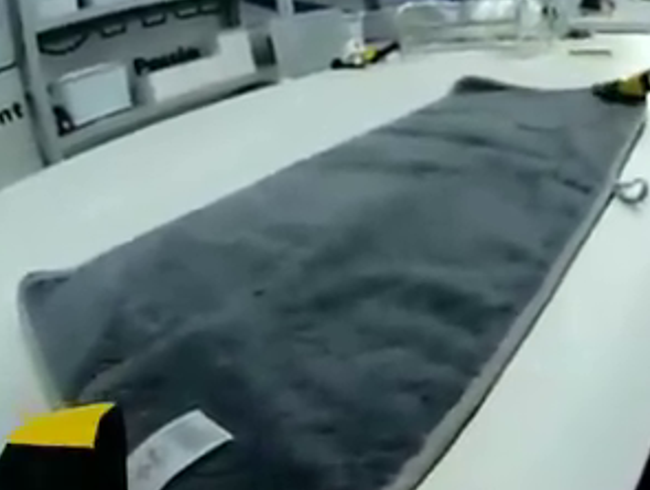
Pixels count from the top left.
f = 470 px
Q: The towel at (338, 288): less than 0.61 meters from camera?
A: yes
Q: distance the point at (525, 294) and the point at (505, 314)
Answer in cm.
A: 1.9 centimeters
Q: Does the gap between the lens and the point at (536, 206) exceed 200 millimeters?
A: yes
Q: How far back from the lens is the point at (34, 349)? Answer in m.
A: 0.274 meters
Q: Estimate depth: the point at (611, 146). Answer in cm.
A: 37.8 centimeters
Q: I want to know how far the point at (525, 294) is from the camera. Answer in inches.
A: 9.1 inches
